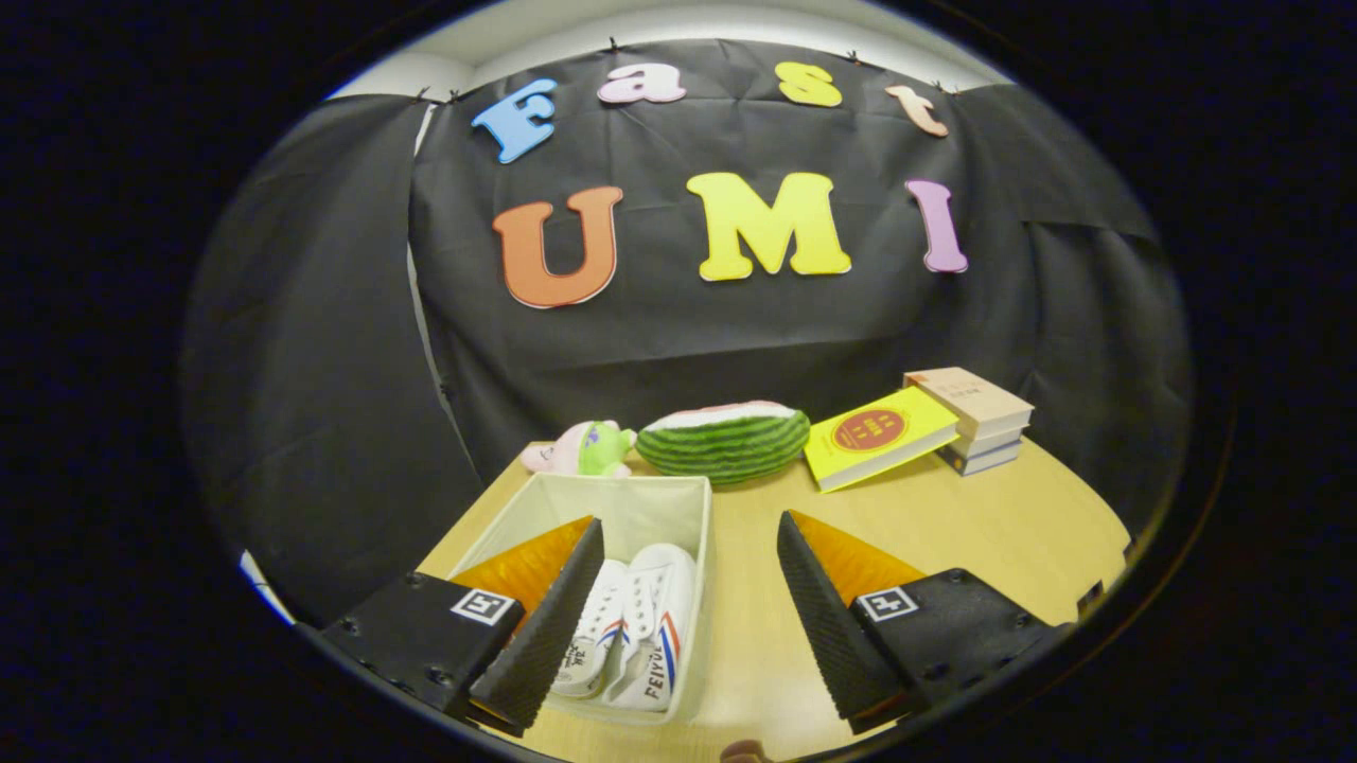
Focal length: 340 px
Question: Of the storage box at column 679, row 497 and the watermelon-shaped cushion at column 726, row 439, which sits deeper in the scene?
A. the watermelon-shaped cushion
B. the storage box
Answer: A. the watermelon-shaped cushion

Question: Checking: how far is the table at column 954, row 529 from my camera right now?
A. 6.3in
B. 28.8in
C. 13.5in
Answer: C. 13.5in

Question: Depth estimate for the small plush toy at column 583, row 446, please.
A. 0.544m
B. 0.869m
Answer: A. 0.544m

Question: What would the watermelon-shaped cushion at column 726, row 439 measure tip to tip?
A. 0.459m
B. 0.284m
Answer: B. 0.284m

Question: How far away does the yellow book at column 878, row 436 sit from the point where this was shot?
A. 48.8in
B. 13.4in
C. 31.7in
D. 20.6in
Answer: D. 20.6in

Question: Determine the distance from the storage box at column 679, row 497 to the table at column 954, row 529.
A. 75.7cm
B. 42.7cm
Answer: B. 42.7cm

